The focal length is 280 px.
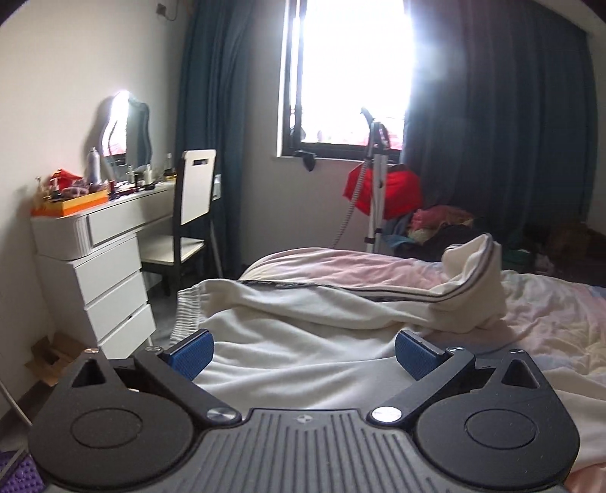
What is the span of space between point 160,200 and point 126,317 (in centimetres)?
58.0

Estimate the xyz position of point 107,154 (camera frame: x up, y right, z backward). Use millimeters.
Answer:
(576, -1050, -1135)

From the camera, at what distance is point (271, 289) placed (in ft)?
1.813

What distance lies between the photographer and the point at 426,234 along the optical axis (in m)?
1.408

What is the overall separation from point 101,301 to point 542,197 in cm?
261.0

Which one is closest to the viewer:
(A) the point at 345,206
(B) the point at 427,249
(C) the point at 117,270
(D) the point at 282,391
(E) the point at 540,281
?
(D) the point at 282,391

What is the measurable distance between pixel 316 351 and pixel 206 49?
206.8 centimetres

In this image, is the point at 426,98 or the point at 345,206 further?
the point at 345,206

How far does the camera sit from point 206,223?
61.70 inches

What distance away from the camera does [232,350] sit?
403 mm

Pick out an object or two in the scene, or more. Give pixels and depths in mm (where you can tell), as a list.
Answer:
- white dresser [99,273]: 887 mm
- pastel bedsheet [549,315]
- red bag [401,192]: 1394 mm

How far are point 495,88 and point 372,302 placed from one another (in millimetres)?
1781

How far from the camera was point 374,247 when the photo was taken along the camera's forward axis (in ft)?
4.358

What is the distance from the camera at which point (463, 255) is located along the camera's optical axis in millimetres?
563

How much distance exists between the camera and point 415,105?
56.19 inches

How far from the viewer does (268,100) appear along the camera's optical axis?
5.554 feet

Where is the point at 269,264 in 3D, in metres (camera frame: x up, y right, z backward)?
(-0.002, -0.096, -0.728)
